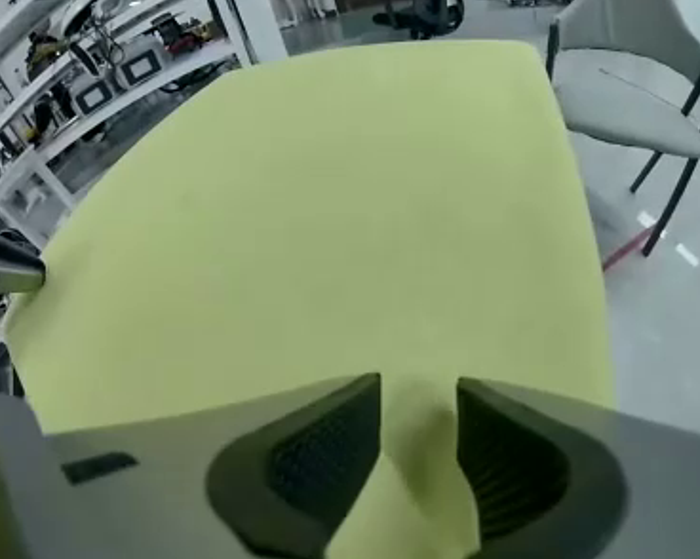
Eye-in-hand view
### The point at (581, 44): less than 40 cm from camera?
nope

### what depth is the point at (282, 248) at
about 20.1 cm

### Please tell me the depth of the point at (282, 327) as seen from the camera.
about 17.1 cm

